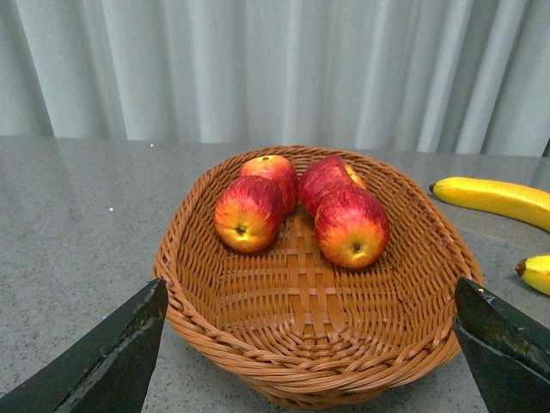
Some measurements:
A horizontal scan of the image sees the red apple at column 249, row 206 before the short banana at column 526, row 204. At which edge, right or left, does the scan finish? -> right
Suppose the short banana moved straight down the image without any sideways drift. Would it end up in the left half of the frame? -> no
